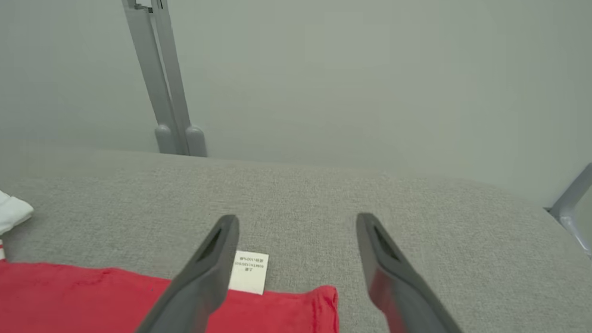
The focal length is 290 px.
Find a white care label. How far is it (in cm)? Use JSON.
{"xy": [251, 262], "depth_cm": 22.8}
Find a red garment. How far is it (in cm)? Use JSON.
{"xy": [20, 327], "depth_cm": 18.6}
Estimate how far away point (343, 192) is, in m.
0.326
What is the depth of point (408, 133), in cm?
63.4
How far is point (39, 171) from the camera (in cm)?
32.0
